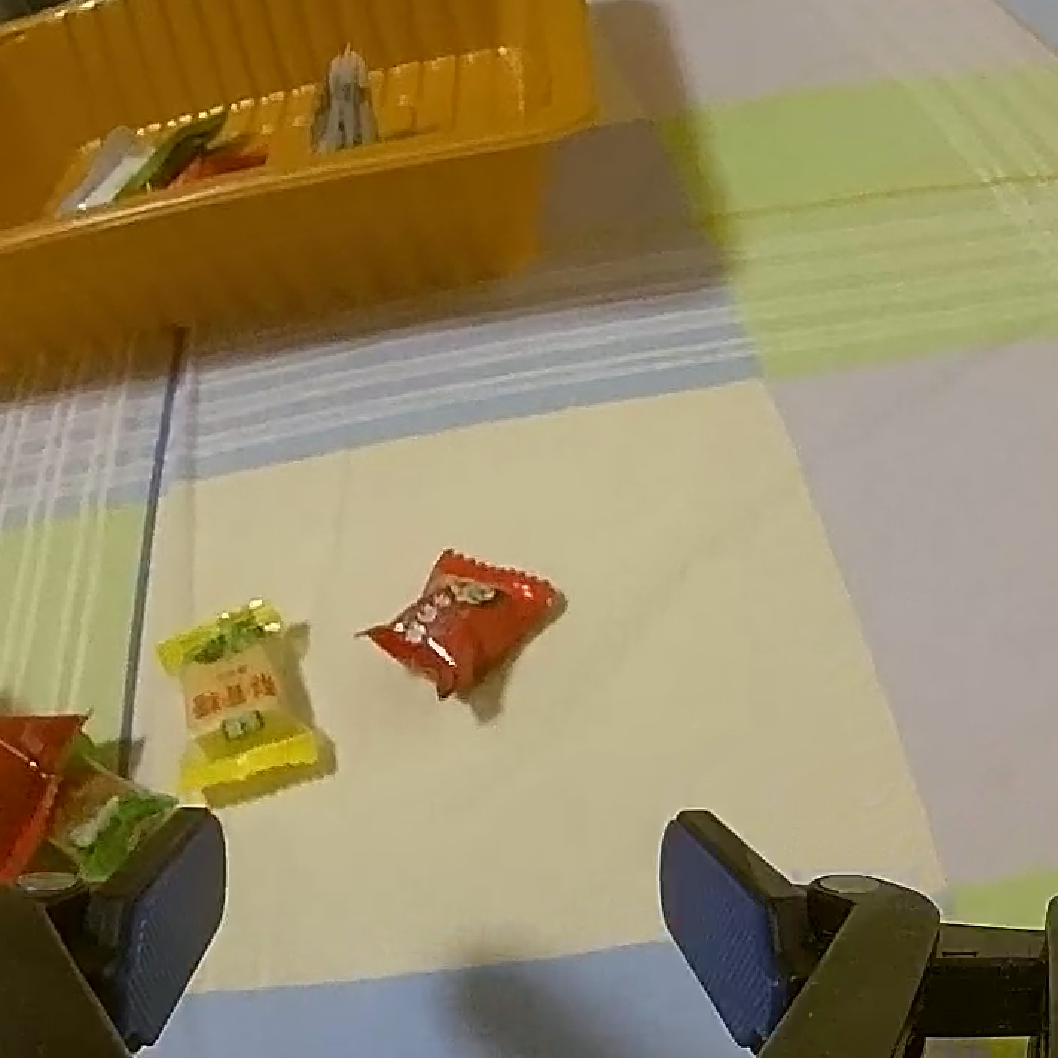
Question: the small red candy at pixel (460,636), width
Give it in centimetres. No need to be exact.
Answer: About 3 cm

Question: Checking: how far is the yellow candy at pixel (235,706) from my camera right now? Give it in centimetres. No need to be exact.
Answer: About 25 cm

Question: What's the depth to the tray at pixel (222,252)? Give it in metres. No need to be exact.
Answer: About 0.32 m

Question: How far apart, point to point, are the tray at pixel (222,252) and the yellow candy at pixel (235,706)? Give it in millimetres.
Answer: About 145 mm

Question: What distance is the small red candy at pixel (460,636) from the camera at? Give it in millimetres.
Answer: About 241 mm

